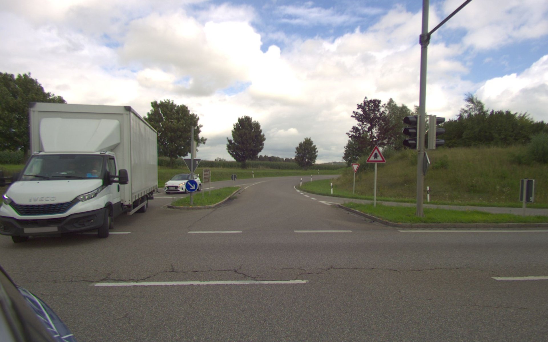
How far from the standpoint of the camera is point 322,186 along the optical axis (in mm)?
36374

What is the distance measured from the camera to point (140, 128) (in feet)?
33.2

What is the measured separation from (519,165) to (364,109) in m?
17.8

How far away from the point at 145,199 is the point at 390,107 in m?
40.2

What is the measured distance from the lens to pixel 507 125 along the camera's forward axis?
2980cm

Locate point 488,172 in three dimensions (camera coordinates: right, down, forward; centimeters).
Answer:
(1681, 18, 2191)

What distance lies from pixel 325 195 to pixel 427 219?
1584 cm

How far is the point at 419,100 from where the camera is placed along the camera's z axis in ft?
31.3

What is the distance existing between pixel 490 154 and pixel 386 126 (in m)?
12.4

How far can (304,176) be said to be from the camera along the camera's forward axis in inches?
2252

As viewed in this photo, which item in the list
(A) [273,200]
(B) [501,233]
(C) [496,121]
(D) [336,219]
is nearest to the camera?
(B) [501,233]

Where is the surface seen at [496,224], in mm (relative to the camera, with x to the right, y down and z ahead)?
(6841, 1608, 8595)

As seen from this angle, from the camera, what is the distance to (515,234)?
752cm

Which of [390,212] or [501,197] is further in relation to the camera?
[501,197]

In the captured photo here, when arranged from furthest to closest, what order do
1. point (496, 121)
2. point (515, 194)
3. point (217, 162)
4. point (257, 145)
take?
point (217, 162) → point (257, 145) → point (496, 121) → point (515, 194)

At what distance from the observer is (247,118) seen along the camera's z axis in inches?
2280

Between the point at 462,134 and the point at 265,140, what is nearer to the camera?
the point at 462,134

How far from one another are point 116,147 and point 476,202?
19.0 meters

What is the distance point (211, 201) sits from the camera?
1470 cm

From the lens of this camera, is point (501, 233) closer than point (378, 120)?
Yes

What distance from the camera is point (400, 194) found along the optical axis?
23.2 m

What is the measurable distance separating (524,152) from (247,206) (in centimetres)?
2221

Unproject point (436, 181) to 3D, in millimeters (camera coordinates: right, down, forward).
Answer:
(13510, 912, 23022)
